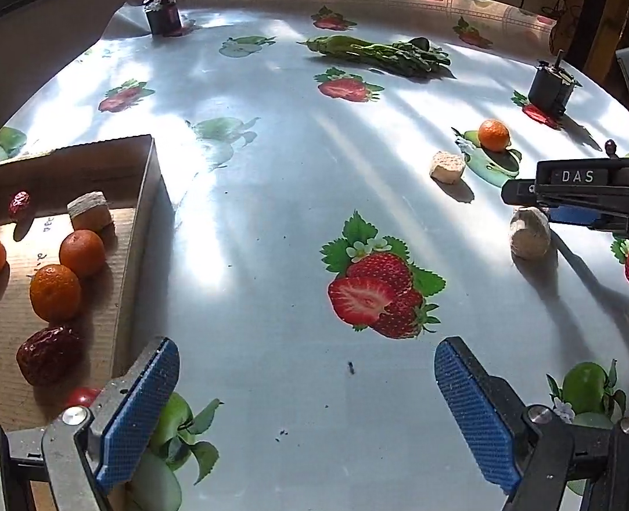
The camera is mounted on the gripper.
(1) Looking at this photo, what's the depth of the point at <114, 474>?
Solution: about 2.4 inches
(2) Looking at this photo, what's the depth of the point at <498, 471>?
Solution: about 2.6 inches
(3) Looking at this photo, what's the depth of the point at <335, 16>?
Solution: about 20.7 inches
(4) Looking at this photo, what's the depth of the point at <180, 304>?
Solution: about 7.9 inches
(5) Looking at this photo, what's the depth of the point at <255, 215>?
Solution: about 9.7 inches
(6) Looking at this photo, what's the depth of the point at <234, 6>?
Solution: about 20.7 inches
